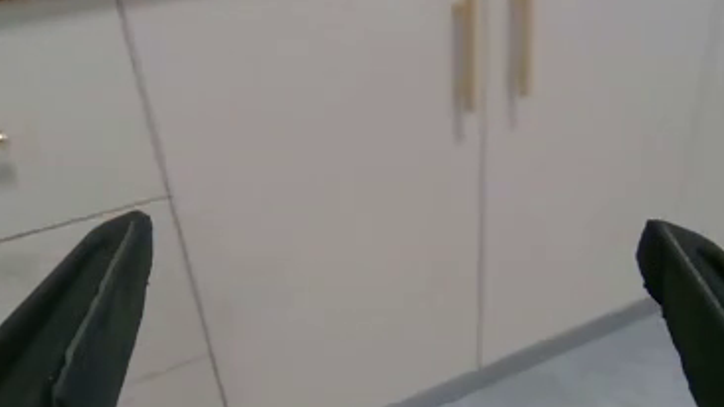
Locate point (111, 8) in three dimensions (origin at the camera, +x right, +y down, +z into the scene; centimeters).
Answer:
(-22.0, -17.0, 57.4)

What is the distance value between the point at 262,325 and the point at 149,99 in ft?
1.074

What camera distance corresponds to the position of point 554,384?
112.0cm

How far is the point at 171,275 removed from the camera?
28.39 inches

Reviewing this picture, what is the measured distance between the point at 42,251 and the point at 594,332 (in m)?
0.987

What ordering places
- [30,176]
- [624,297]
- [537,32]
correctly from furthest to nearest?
[624,297] → [537,32] → [30,176]

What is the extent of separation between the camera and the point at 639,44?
902 mm

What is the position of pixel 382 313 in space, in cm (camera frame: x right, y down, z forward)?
(2.9, 15.9, 91.4)

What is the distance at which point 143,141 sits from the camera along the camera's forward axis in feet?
2.109

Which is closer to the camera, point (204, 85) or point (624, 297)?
point (204, 85)

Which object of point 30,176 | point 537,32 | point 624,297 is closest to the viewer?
point 30,176

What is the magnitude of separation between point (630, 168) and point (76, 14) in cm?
82.4

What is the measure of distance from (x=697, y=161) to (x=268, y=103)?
0.788 m

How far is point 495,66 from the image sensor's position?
2.648 feet

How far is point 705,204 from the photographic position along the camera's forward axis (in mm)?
1177

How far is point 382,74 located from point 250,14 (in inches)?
6.67

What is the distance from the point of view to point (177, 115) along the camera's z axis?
647mm

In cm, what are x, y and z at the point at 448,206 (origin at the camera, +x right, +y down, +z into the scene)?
(11.7, 0.6, 88.2)

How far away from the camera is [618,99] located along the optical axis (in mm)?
936

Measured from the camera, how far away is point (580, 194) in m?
1.001

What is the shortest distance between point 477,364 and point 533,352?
14.3 centimetres

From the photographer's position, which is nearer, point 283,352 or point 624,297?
point 283,352
